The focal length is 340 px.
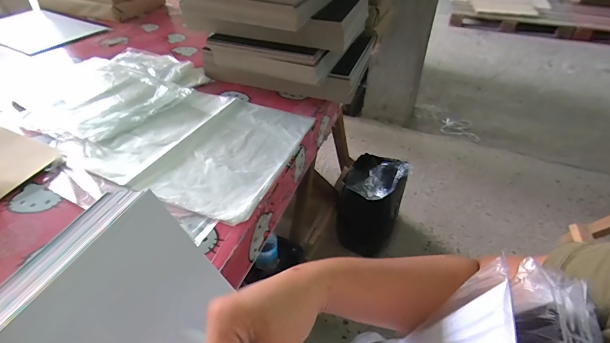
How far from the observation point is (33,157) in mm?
602

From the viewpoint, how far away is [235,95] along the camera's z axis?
790 millimetres

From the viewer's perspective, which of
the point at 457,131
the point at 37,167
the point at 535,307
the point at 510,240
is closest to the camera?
the point at 535,307

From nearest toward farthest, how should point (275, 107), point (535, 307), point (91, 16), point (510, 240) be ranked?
1. point (535, 307)
2. point (275, 107)
3. point (91, 16)
4. point (510, 240)

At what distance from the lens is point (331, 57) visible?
722 mm

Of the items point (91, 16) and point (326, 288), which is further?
point (91, 16)

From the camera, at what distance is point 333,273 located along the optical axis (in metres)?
0.27

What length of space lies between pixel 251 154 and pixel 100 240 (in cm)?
36.1

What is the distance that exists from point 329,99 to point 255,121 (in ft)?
0.61

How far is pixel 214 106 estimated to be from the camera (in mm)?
750

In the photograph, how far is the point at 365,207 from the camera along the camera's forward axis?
4.236 ft

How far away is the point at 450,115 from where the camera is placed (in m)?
2.39

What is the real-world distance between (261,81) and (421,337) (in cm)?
63.1

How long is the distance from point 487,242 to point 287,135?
1.26 meters

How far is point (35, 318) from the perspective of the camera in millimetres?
245

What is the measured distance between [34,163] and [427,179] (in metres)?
1.66

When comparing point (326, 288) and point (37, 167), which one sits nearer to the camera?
point (326, 288)

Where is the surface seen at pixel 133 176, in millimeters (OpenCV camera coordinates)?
(-294, 9, 584)

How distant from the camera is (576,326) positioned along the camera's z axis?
0.678 feet

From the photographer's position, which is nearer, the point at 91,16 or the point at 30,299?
the point at 30,299

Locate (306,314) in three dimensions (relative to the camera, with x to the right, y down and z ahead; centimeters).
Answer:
(0.1, 10.2, 24.3)

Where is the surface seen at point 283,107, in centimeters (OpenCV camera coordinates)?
(-4.9, -14.7, 77.7)

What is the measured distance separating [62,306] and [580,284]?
1.206 feet
